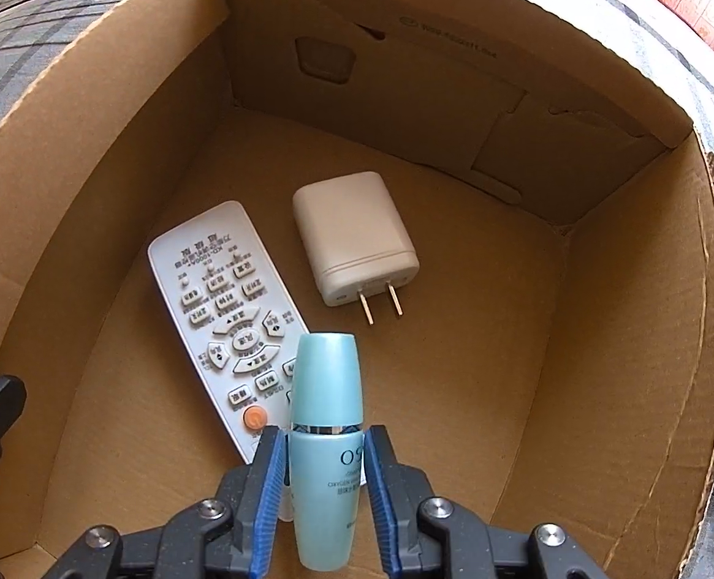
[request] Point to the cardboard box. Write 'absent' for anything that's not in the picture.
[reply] column 98, row 171
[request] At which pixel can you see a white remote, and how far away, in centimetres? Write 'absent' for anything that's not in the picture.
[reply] column 228, row 325, 13.8 cm
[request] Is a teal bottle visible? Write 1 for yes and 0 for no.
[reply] 1
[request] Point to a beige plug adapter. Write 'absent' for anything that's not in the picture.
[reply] column 354, row 235
